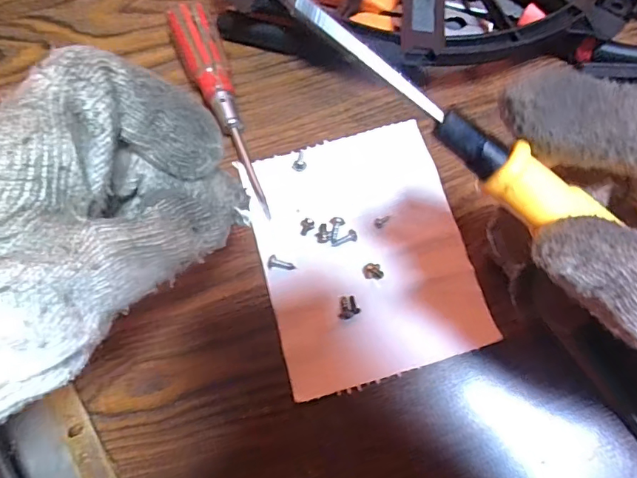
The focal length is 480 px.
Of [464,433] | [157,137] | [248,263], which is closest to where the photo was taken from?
[157,137]

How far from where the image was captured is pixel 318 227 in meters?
0.259

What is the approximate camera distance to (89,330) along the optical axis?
0.147 meters

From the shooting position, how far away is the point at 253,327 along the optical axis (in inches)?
9.79

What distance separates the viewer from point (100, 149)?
0.144 m

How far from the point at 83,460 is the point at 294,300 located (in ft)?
0.397

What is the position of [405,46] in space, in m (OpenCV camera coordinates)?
(0.045, -0.100, 0.249)

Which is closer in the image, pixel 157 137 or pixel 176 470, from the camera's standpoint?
pixel 157 137

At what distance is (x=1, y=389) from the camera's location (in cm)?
13.5

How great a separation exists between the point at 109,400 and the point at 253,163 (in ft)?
0.463

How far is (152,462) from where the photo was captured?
23.3 cm

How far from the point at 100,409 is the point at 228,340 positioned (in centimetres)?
6.8

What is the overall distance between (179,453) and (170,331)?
0.059 meters

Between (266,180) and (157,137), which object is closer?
(157,137)

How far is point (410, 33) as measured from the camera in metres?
0.251

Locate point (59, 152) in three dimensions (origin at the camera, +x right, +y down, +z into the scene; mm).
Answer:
(-70, -24, 136)

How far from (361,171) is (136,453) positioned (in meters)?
0.180

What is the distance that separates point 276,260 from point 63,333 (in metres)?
0.126

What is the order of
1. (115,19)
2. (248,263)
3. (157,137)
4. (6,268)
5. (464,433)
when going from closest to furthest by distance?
(6,268) → (157,137) → (464,433) → (248,263) → (115,19)

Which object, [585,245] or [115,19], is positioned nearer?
[585,245]

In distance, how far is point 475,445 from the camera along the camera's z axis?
0.751 feet

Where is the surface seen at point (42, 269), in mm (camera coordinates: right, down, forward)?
(-72, 8, 130)

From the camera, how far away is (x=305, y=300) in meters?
0.248
